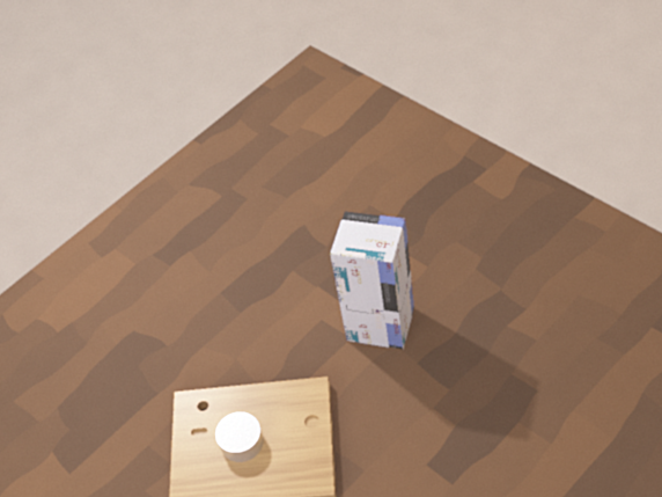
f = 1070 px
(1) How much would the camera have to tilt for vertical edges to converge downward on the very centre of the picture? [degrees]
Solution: About 39 deg.
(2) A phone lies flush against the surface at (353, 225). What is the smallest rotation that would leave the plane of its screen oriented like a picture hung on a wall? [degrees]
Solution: About 90 deg.
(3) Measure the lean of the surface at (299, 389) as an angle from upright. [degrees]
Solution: About 90 deg.
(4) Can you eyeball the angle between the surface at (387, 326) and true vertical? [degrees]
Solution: About 0 deg.
